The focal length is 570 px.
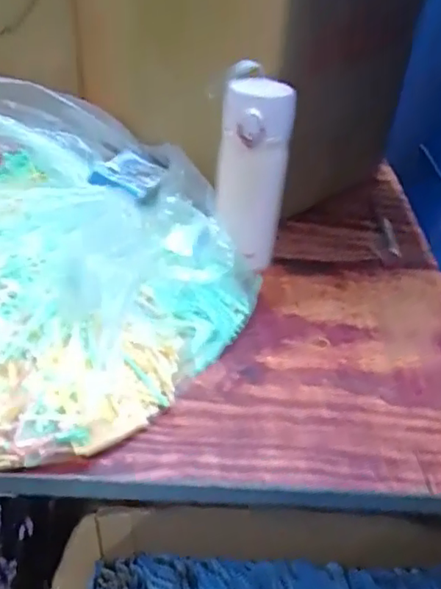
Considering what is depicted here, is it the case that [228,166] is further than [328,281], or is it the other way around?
[328,281]

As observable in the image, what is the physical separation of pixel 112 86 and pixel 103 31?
154 millimetres

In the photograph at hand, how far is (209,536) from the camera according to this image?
1.961 ft

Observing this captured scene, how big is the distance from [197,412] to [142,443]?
5.4 cm

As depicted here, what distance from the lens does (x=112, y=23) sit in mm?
893

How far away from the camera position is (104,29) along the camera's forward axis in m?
0.914

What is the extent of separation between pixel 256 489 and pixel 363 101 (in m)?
0.477

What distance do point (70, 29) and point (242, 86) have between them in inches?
19.43

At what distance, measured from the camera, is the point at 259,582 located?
0.597m

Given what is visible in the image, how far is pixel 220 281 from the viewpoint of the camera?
1.732 ft

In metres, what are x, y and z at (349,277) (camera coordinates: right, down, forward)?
(0.139, -0.017, 0.626)

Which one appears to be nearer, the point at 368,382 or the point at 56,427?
the point at 56,427

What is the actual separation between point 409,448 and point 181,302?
0.226m

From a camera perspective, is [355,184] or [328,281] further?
[355,184]

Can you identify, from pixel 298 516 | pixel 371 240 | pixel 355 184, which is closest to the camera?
pixel 298 516

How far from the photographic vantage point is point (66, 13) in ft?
2.797

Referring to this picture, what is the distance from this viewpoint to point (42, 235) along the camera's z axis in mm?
553

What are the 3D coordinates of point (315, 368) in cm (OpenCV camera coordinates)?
(8.6, 6.8, 51.9)

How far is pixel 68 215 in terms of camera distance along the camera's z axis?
0.581 meters

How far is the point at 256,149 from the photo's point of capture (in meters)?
0.537

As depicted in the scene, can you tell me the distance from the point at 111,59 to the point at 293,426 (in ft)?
2.540

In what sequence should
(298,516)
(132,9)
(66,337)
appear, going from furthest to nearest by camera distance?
(132,9) > (298,516) > (66,337)

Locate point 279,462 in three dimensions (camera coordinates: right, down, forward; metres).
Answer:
(0.046, 0.130, 0.438)
